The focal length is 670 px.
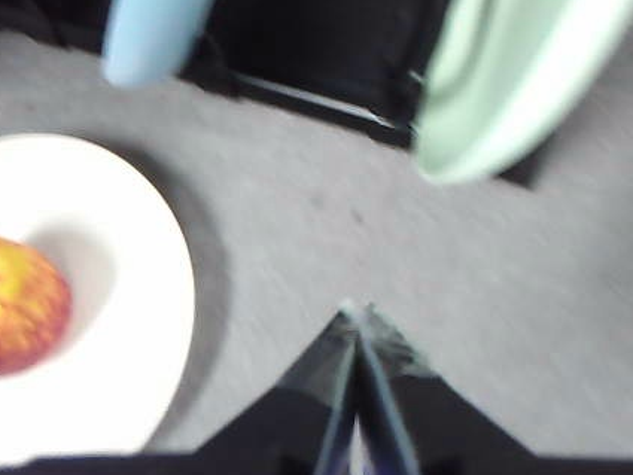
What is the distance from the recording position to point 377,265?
364 mm

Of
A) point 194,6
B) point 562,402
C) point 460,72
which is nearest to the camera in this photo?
point 194,6

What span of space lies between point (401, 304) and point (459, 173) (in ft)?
0.371

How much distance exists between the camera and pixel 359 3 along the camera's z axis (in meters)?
0.397

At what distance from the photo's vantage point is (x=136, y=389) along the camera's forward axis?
36.1 cm

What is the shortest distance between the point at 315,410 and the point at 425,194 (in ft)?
0.944

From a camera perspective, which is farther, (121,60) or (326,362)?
(121,60)

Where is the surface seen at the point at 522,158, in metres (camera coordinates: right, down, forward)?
(0.113, -0.043, 0.361)

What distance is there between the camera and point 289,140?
0.391m

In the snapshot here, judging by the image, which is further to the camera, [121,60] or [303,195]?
[303,195]

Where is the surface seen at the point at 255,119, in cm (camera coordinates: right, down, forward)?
(-3.6, -7.0, 39.8)

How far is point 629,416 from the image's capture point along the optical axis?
1.062ft

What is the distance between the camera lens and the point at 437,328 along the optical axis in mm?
351

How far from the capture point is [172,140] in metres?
0.404

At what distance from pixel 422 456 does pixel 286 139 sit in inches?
12.75

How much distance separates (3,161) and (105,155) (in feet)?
0.202

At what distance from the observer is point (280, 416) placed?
3.54 inches

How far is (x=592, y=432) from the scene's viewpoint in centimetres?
32.5

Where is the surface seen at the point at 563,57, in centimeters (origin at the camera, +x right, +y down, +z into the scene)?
(8.0, -5.9, 21.2)

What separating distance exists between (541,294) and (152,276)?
20.7 cm

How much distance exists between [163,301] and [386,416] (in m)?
0.287

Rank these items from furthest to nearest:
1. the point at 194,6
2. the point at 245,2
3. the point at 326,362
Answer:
the point at 245,2, the point at 194,6, the point at 326,362

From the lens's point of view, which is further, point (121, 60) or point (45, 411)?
point (45, 411)
